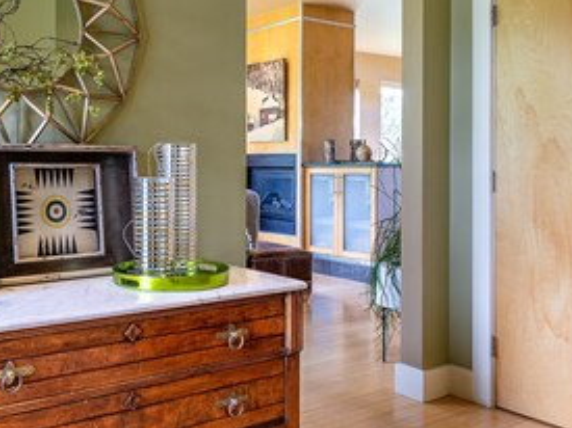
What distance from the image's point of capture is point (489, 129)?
3.15 metres

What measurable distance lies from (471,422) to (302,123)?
4.69 metres

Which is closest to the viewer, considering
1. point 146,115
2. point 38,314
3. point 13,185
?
point 38,314

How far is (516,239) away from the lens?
3.11m

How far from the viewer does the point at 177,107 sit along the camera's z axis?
228 centimetres

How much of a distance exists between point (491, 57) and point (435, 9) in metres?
0.36

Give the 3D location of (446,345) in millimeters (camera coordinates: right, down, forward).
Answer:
(778, 657, 3367)

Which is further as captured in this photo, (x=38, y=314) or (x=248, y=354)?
(x=248, y=354)

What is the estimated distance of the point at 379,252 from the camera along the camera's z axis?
3.92 m

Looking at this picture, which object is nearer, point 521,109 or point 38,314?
point 38,314

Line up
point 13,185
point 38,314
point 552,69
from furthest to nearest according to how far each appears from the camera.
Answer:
point 552,69 → point 13,185 → point 38,314

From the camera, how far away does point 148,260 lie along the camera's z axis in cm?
193

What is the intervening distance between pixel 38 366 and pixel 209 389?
1.65ft

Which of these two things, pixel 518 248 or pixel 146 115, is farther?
pixel 518 248

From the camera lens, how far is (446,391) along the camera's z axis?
336cm

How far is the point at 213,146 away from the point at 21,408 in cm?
122

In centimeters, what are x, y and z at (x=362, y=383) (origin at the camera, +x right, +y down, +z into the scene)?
(39, 89, 351)

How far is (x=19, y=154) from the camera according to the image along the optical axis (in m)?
1.81

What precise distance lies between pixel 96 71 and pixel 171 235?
1.88ft

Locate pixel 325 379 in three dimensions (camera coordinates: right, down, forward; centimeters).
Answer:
(20, 89, 354)

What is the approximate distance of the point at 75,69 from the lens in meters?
1.96

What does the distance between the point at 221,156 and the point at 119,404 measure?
3.53ft

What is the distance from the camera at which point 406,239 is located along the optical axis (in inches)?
130
